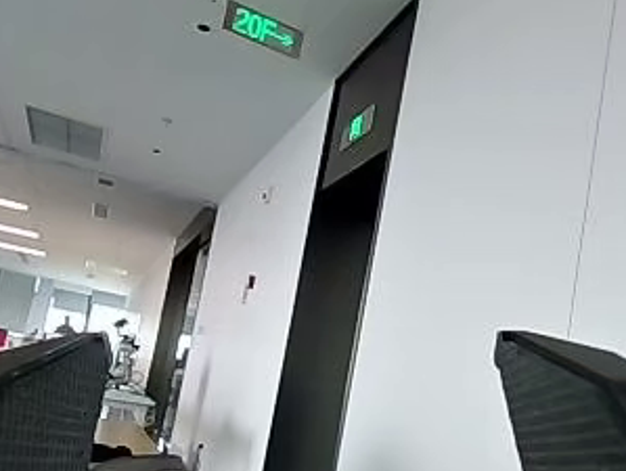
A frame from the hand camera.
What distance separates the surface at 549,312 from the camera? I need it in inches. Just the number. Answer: 49.1
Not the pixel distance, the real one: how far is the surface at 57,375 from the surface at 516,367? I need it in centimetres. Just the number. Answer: 6.5
